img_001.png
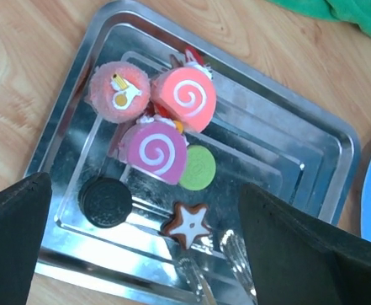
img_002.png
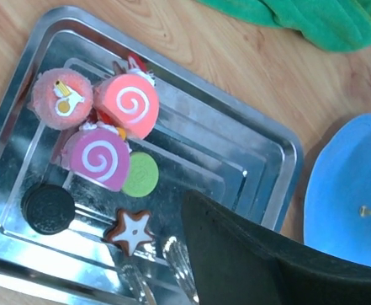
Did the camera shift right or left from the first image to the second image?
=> right
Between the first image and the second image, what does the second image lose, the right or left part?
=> left
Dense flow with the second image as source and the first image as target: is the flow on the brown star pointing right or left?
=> right
